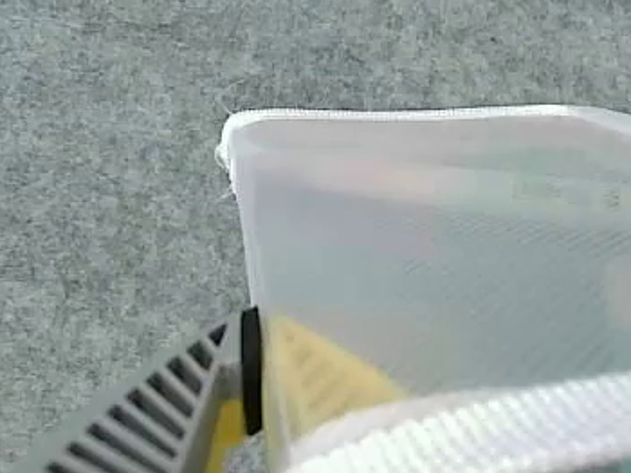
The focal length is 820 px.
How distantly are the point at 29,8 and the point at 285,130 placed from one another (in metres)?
0.102

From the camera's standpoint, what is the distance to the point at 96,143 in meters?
0.280

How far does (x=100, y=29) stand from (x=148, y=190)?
0.202ft

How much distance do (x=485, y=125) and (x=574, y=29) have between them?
52 millimetres

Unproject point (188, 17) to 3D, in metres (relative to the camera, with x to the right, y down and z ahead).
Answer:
(-0.046, -0.078, 0.290)

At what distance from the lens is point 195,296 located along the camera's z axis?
271 millimetres

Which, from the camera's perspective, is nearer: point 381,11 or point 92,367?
point 92,367

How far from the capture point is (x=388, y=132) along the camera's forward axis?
0.932 ft

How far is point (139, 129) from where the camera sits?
0.923 ft

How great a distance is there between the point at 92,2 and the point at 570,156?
17.4cm

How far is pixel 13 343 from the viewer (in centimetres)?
26.5

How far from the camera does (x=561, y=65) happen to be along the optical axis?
295 millimetres

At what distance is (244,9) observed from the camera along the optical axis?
0.958 ft

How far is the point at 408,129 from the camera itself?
0.933ft

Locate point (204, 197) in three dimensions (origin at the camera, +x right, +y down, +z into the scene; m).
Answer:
(-0.038, -0.013, 0.278)

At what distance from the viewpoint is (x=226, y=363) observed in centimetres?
12.0

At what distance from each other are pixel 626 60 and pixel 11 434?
0.805 feet

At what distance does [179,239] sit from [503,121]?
0.391ft

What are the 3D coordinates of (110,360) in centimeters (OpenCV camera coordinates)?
(-6.6, 4.0, 26.6)
